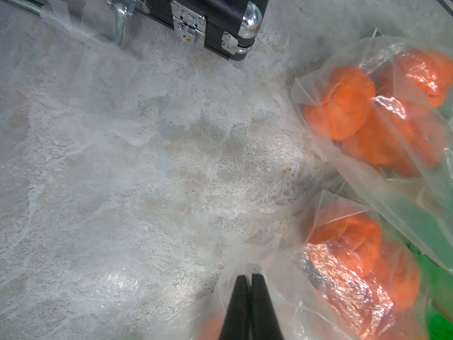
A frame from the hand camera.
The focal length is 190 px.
pointing at the orange seen at <337, 118>: required horizontal and vertical move
Measure in inches.
Answer:
right 3.3, then up 2.0
Checking alignment with the black latched case seen at <220, 25>: does the arm go left or right?
Answer:
left
How far must I push the gripper forward so the fingertips line up with the black latched case seen at <220, 25> in inches? Just the number.
Answer:
4.7
